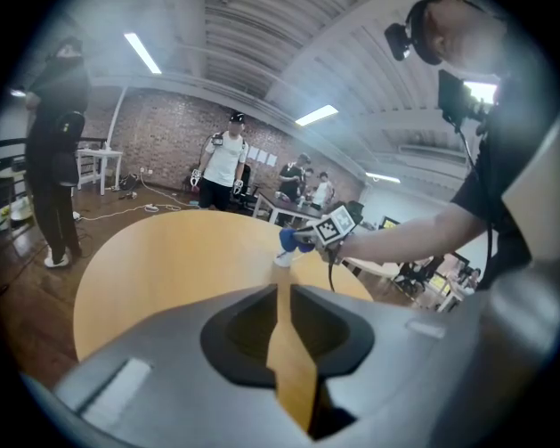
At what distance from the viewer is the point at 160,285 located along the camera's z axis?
229mm

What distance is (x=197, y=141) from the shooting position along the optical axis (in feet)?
8.10

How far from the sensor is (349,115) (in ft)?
6.92

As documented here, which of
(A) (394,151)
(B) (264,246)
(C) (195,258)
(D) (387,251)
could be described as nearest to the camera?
(D) (387,251)

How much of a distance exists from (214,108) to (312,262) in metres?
3.66

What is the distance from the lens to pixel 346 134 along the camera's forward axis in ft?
9.33

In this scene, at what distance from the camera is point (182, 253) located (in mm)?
353

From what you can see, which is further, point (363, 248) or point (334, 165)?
point (334, 165)

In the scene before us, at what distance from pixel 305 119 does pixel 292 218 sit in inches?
90.25

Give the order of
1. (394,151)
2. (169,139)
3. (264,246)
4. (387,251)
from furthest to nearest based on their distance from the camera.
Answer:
(394,151)
(169,139)
(264,246)
(387,251)

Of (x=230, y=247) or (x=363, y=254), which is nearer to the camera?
(x=363, y=254)

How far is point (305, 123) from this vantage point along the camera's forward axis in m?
2.31

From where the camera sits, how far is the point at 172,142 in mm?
2235

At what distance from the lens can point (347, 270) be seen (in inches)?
25.18

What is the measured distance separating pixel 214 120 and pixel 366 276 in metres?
4.71

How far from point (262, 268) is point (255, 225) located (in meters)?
0.37

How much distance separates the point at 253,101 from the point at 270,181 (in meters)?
1.98

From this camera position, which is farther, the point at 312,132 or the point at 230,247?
the point at 312,132

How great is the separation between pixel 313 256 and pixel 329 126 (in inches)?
141.88

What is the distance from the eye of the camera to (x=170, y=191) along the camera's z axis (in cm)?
260.4

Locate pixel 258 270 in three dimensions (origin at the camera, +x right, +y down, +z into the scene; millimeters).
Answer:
(-71, 155, 429)

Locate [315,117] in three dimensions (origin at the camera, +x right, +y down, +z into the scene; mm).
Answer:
(628, -1881, 1934)

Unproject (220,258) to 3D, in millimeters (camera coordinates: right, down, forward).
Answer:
(-194, 114, 407)
